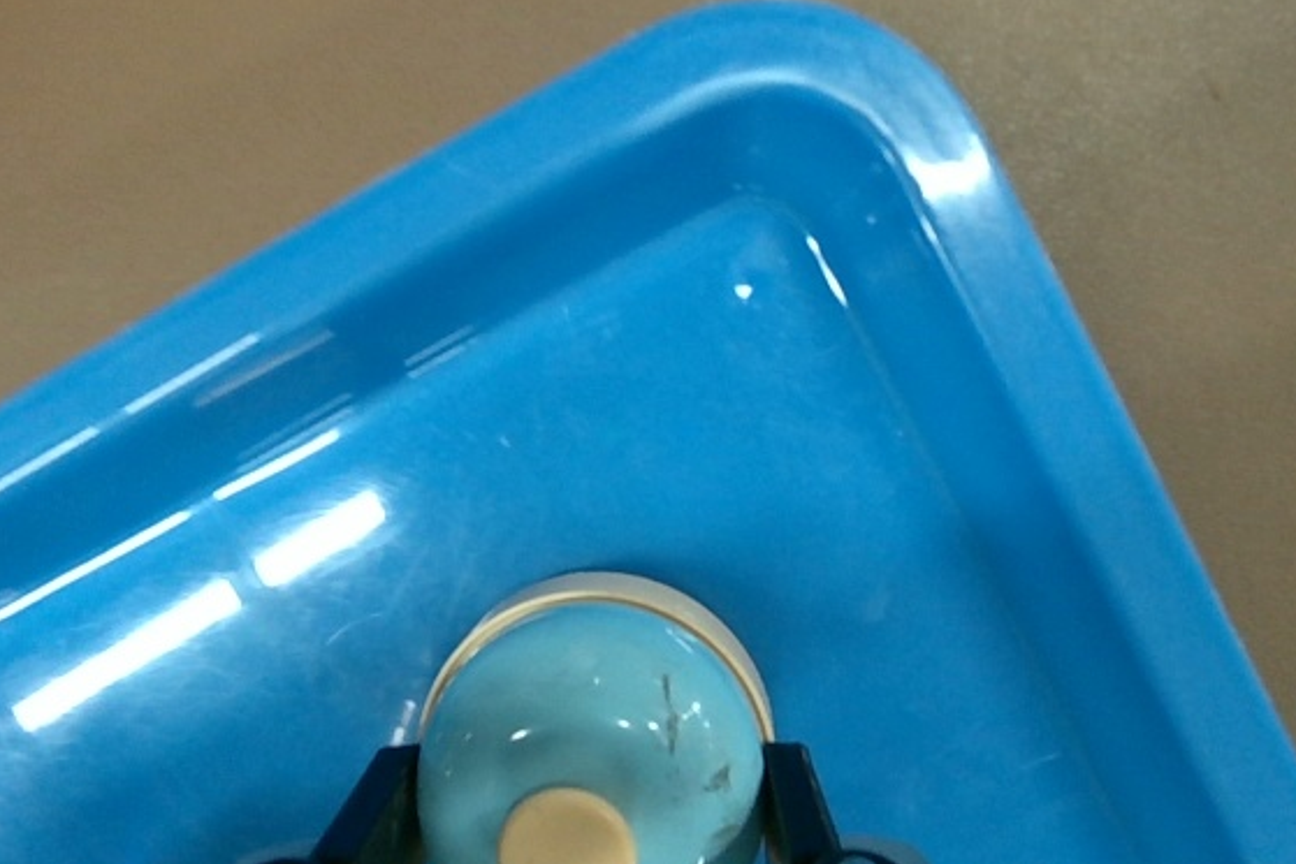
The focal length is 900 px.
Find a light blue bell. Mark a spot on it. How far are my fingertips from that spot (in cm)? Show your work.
Where the fingertips would meet: at (590, 783), depth ≈ 16.4 cm
Light blue bell: at (590, 802), depth ≈ 12.9 cm
Ahead = object depth − fingertip depth = 12.9 − 16.4 = -3.5 cm
Right of the fingertips ≈ 0.2 cm
Down from the fingertips ≈ -1.0 cm
Total distance = √(ahead² + right² + down²) = √((-3.5)² + 0.2² + (-1.0)²) = 3.6 cm
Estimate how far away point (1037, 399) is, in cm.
13.4
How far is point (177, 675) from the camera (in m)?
0.177
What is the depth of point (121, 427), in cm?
14.0
